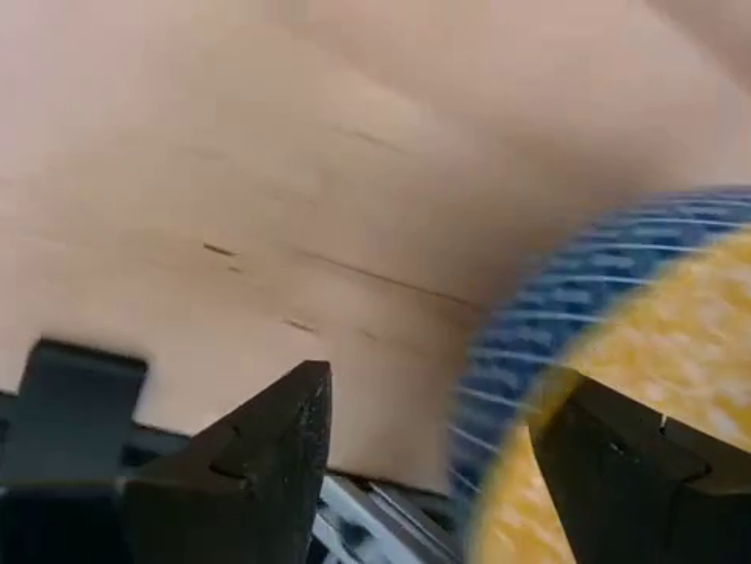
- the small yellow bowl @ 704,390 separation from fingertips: 8.3 centimetres
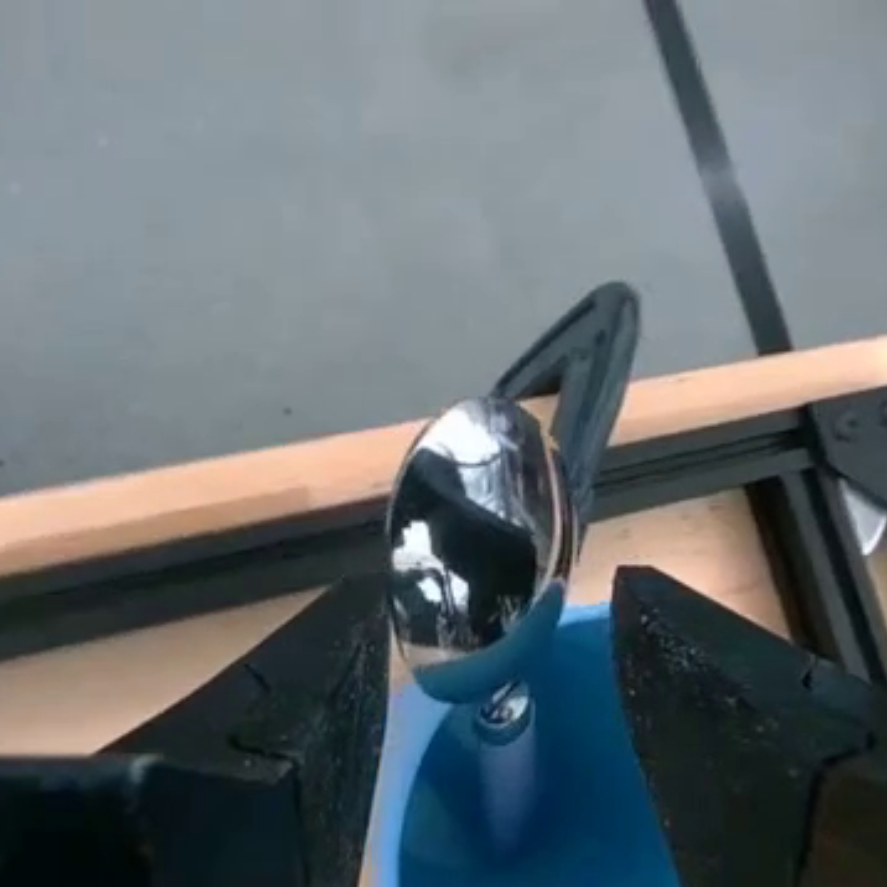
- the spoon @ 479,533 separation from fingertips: 1.4 centimetres
